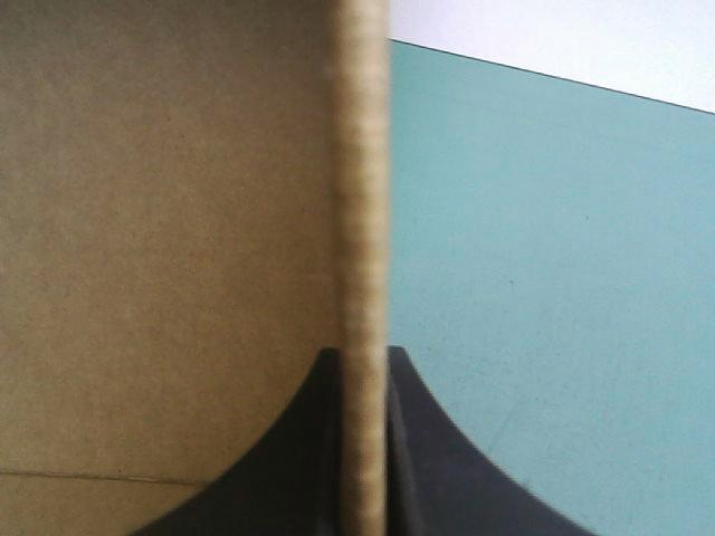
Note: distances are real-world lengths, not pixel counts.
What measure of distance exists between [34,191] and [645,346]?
15.97 inches

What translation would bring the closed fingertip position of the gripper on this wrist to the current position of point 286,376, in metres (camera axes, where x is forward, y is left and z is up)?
(0.053, 0.023, -0.011)

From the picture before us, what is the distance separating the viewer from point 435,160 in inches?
19.43

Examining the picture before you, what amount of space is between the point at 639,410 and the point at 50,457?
0.368 m

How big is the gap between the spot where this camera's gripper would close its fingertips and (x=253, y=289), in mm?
63

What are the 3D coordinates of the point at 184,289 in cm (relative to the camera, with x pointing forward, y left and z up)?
(17.4, 5.4, -1.5)

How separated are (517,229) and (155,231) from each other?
348mm

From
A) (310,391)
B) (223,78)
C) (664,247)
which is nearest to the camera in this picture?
(310,391)

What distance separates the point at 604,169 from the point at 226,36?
412 mm

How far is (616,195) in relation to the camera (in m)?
0.472

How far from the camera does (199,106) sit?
6.48 inches

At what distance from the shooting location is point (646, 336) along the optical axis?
41.6cm

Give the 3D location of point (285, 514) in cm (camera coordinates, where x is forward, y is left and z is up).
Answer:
(6.2, 0.8, -3.1)

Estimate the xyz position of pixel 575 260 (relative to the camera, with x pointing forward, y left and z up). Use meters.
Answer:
(0.446, -0.176, -0.015)

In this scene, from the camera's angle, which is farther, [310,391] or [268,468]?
[310,391]

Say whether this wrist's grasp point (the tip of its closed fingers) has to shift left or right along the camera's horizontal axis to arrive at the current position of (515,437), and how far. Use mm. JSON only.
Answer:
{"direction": "right", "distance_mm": 109}

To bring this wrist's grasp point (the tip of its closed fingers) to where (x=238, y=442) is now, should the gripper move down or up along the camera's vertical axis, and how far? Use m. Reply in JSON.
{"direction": "down", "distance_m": 0.033}

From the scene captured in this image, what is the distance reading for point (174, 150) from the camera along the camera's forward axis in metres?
0.167

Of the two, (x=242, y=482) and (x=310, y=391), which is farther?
(x=310, y=391)

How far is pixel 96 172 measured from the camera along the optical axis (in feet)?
0.556

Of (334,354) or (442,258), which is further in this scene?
(442,258)

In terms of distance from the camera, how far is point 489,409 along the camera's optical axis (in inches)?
15.52

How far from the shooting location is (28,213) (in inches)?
6.79

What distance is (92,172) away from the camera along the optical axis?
17.0 cm

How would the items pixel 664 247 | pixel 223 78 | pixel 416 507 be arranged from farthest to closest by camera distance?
1. pixel 664 247
2. pixel 223 78
3. pixel 416 507

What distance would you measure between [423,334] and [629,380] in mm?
150
